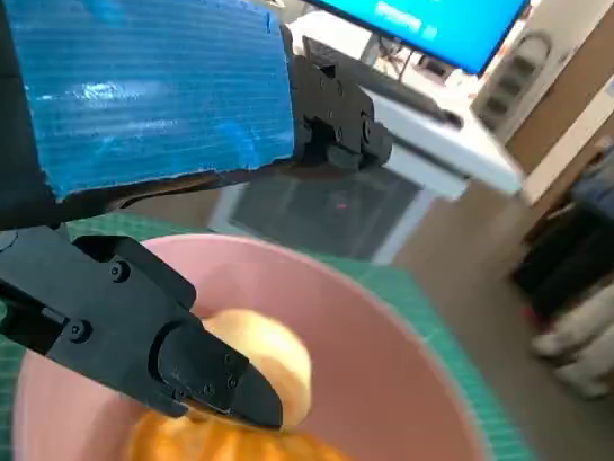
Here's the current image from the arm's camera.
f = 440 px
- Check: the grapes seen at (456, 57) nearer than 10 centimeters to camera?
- This photo doesn't show any grapes.
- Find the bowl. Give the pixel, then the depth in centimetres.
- (388, 339), 25.1 centimeters
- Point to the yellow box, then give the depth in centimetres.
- I can't tell, because I don't see any yellow box.
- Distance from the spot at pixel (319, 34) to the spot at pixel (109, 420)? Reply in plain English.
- Straight-line distance, the spot at pixel (109, 420) to the spot at pixel (319, 34): 113.1 centimeters.
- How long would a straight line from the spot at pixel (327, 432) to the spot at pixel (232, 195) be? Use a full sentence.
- The estimated distance from the spot at pixel (232, 195) to the spot at pixel (327, 432) is 103.8 centimeters.
